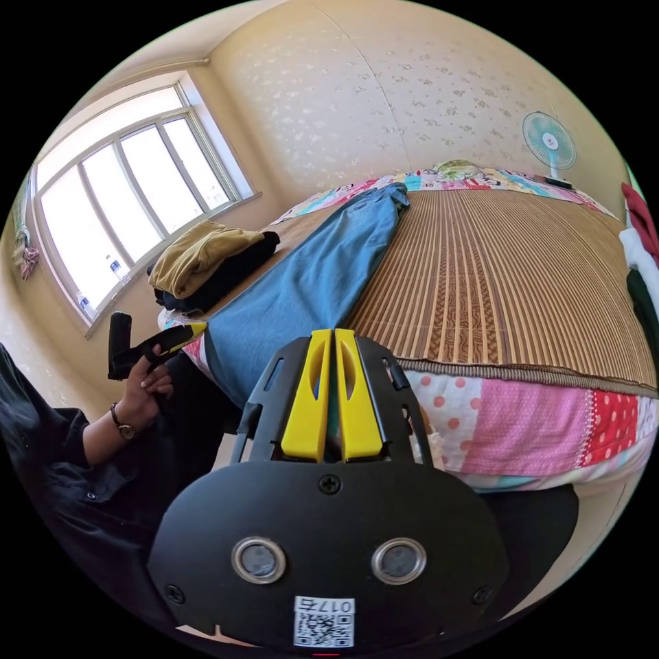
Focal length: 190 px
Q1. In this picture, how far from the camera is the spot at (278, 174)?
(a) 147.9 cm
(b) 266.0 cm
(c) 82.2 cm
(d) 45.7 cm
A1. a

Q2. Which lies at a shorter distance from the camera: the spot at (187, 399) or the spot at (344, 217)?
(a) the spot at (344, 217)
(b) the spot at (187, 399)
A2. b

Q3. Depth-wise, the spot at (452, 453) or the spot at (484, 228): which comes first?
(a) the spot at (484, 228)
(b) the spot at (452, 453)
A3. b

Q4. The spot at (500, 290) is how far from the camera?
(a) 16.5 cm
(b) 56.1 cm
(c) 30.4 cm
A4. a

